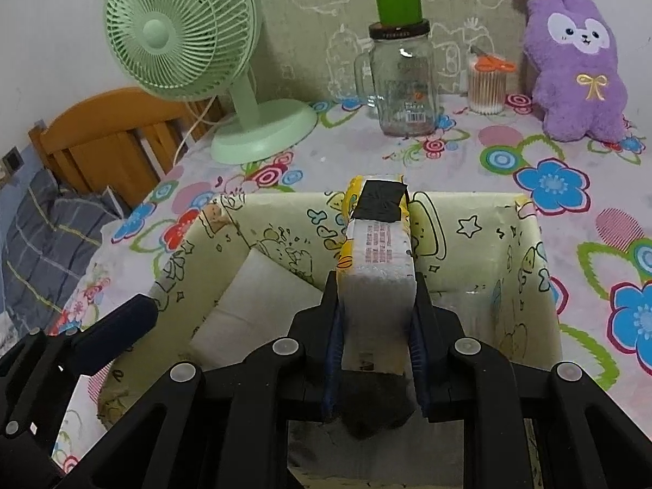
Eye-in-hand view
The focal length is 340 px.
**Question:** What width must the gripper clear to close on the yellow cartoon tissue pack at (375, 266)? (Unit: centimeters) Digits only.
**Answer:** 2.2

